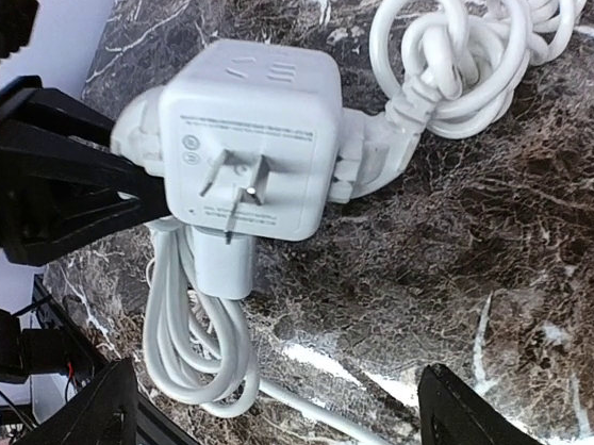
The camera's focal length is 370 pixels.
Would it be a mistake to describe the plug at [225, 261] as being to the left of the round white stub at [127, 136] in this photo?
yes
In a mirror-image copy of this photo, is the socket at [251, 106] to the left or right of the round white stub at [127, 136]?
left
Compared with the socket at [251, 106], does the plug at [225, 261] have more room between it and the photo's top edge?
yes
